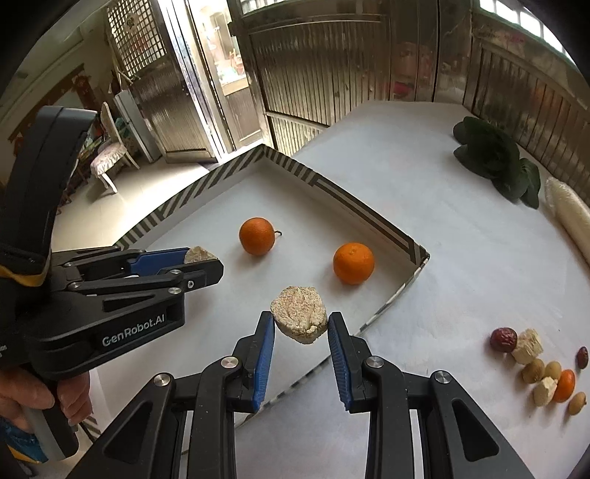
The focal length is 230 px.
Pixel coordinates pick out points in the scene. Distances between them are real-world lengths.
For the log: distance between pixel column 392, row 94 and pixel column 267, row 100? Straight line: 24 inches.
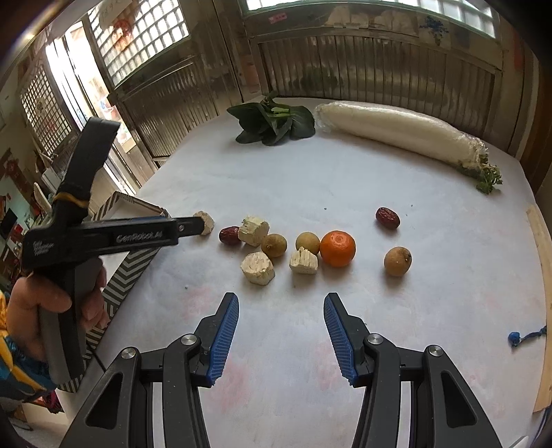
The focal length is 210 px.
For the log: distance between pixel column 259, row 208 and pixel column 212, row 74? Straight line: 22 inches.
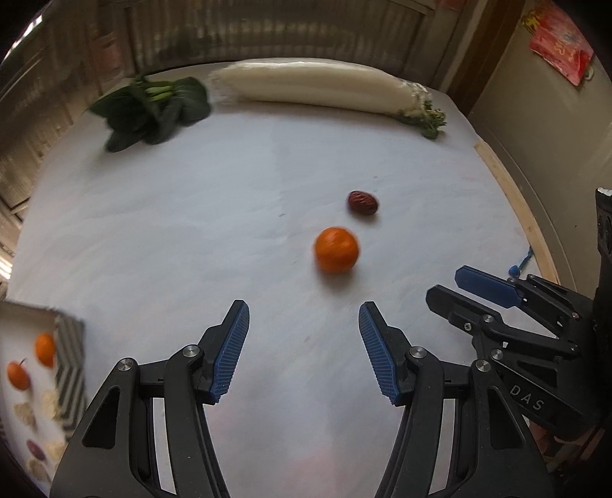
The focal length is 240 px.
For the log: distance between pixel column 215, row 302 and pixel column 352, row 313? Straight line: 4 inches.
